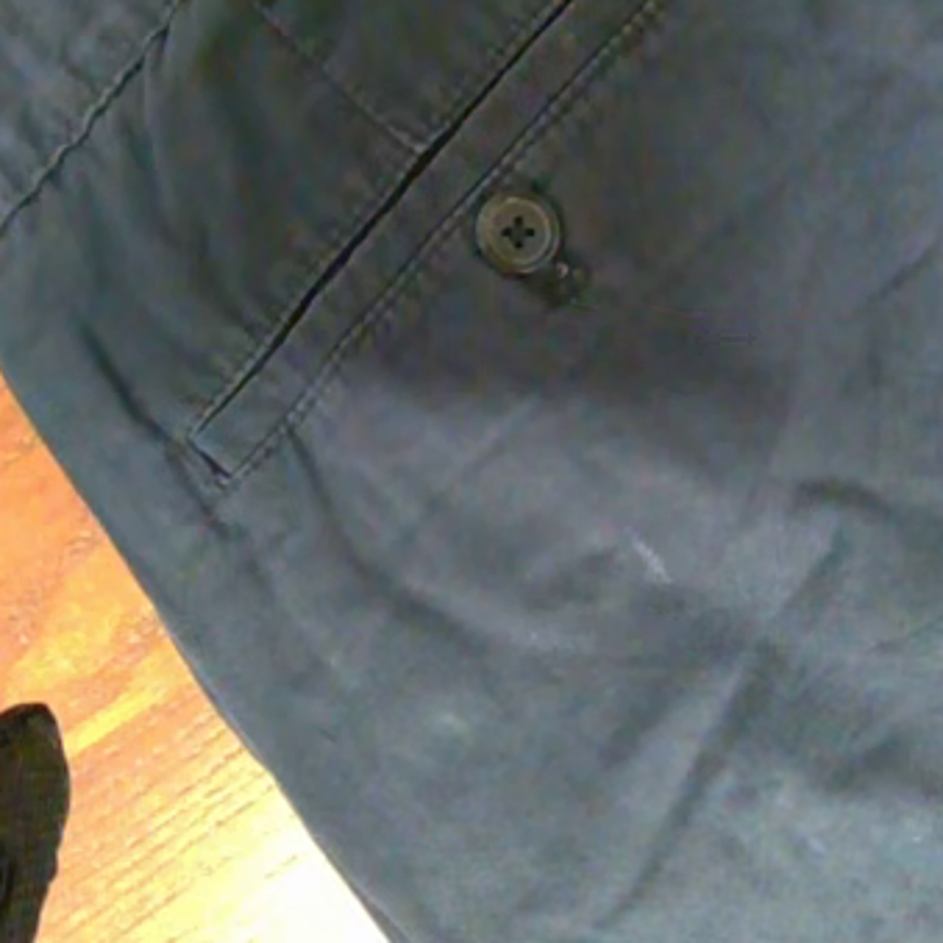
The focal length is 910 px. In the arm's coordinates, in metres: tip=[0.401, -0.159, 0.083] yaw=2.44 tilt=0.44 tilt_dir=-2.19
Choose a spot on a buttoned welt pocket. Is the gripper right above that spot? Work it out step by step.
Buttoned welt pocket: at (516, 229)
Where the gripper would land: (518, 637)
Offset right in the image ≈ 0.000 m
Offset up in the image ≈ 0.075 m
Image right, in the arm's axes = (cos(yaw), sin(yaw)) = (cos(2.44), sin(2.44)) = (-0.764, 0.645)
Image up, in the arm's axes = (-sin(yaw), cos(yaw)) = (-0.645, -0.764)
Move = offset right × image right + offset up × image up = 0.000 × (-0.764, 0.645) + 0.075 × (-0.645, -0.764) = (-0.048, -0.057) m
Target = tip + move = (0.401, -0.159) + (-0.048, -0.057) = (0.353, -0.216) m
Distance to move = √((-0.048)² + (-0.057)²) = 0.075 m
Lined up (within 0.02 m)? 0.075 ≥ 0.02, so no
